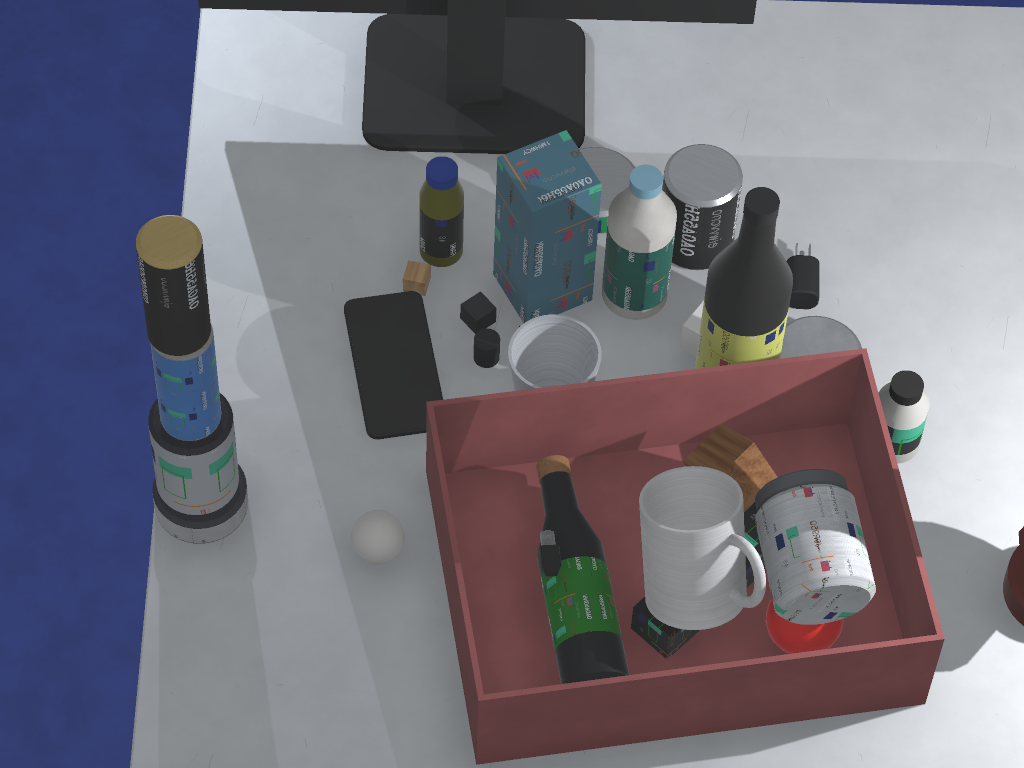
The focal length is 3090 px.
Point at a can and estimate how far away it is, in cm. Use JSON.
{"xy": [195, 465], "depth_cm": 269.3}
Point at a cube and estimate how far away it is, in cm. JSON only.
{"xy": [478, 312], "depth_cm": 291.0}
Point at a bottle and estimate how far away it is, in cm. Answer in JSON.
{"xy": [578, 585], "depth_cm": 270.7}
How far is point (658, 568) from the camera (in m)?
2.647
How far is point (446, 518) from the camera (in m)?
2.677
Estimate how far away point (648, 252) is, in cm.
284.8
